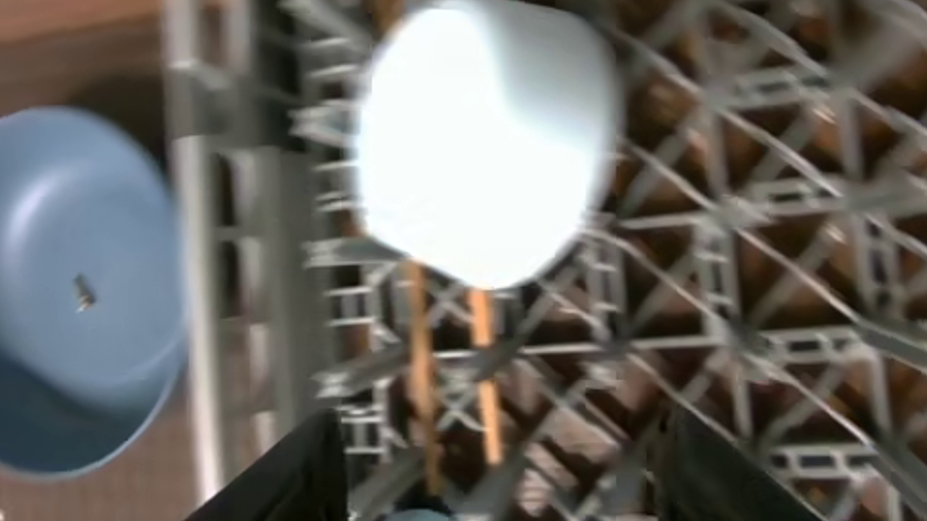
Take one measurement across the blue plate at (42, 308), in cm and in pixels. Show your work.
Real size ≈ 20.3 cm
Edge pixels: (43, 107), (43, 476)
Apparent size = 476 - 107 = 369 px
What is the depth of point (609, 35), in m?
0.292
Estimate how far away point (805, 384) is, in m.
0.264
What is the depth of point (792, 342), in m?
0.269
